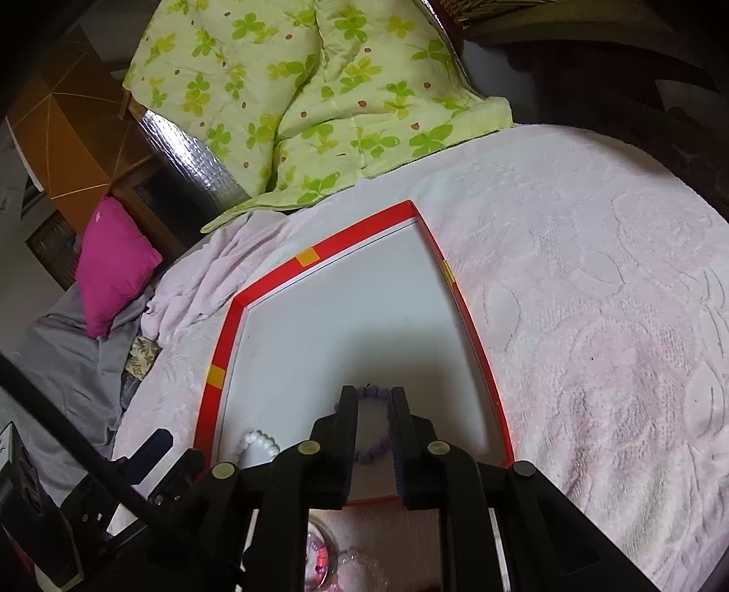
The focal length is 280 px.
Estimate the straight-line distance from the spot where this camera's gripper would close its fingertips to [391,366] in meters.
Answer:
0.07

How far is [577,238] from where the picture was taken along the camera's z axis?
0.19 meters

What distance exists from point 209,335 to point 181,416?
0.500 ft

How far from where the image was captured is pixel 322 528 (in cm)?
15.1

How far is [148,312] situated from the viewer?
1.896 feet

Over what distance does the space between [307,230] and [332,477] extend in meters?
0.45

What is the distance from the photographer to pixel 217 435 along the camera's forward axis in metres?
0.25

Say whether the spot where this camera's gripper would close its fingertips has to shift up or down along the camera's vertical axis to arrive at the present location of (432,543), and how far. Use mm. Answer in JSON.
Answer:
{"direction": "down", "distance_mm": 90}

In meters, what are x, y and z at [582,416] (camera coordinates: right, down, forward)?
(0.126, 0.057, 0.123)

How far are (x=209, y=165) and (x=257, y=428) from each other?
0.94 m

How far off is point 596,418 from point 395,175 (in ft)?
1.52

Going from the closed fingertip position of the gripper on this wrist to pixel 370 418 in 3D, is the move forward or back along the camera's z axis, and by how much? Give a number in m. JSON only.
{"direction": "forward", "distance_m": 0.055}

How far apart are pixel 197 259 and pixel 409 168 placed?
1.569 feet

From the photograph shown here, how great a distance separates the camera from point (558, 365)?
0.490ft

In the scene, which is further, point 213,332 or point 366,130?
point 366,130

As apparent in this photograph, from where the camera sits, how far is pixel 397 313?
230 millimetres

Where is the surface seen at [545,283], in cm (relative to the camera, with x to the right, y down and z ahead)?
(13.8, -3.0, 18.8)

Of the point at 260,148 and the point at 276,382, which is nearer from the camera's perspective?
the point at 276,382

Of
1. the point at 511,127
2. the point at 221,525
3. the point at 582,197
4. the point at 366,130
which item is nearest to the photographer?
the point at 221,525

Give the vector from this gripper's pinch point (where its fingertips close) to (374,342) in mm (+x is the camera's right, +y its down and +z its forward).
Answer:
(3, -19, 93)

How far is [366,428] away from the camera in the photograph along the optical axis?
0.595ft

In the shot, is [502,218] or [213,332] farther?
[213,332]

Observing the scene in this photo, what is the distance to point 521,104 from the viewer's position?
59.4 cm

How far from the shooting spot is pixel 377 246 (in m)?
0.30

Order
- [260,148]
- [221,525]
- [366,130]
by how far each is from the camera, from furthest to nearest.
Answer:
[260,148]
[366,130]
[221,525]

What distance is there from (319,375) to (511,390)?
0.15m

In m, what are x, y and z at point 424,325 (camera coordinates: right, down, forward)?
(0.042, 0.003, 0.211)
